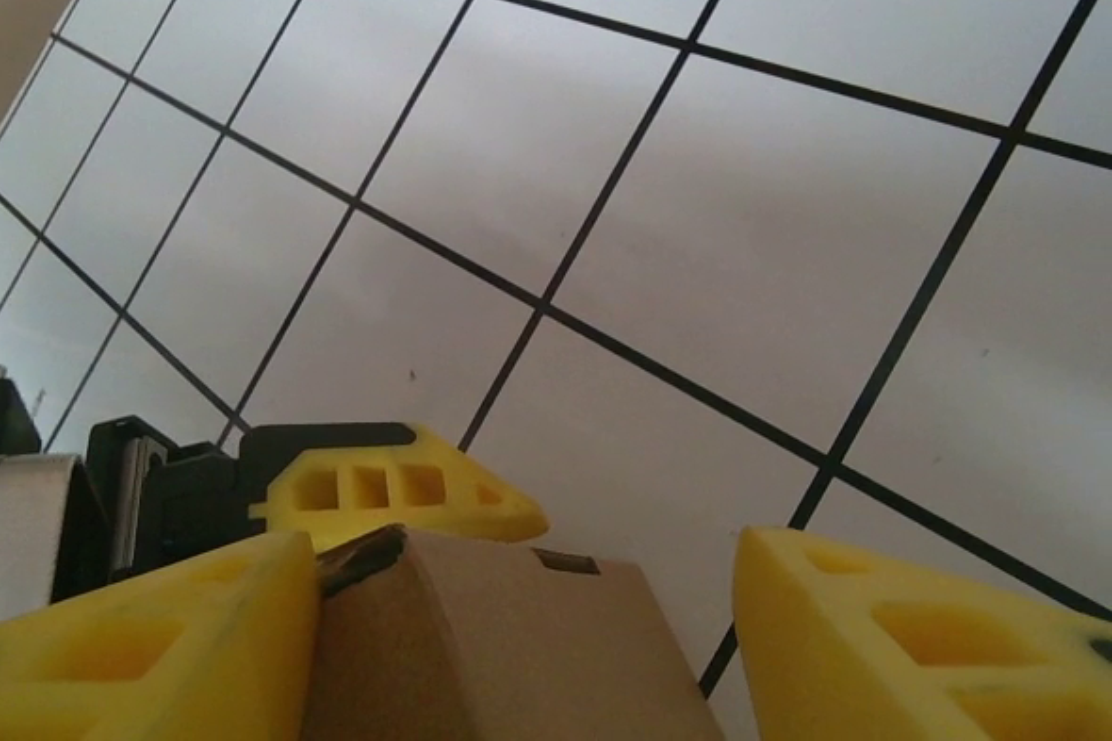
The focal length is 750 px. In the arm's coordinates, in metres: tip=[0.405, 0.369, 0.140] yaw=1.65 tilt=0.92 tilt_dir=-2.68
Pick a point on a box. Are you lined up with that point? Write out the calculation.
Box: at (453, 638)
Going straight down, the gripper lands at: (736, 573)
Error right in the image ≈ -0.004 m
Error up in the image ≈ -0.007 m
Image right, in the arm's axes = (cos(yaw), sin(yaw)) = (cos(1.65), sin(1.65)) = (-0.079, 0.997)
Image up, in the arm's axes = (-sin(yaw), cos(yaw)) = (-0.997, -0.079)
Move = error right × image right + error up × image up = -0.004 × (-0.079, 0.997) + (-0.007) × (-0.997, -0.079) = (0.007, -0.003) m
Target = tip + move = (0.405, 0.369) + (0.007, -0.003) = (0.412, 0.366) m
Distance to move = √(0.007² + (-0.003)²) = 0.008 m
Lined up (within 0.02 m)? 0.008 < 0.02, so yes
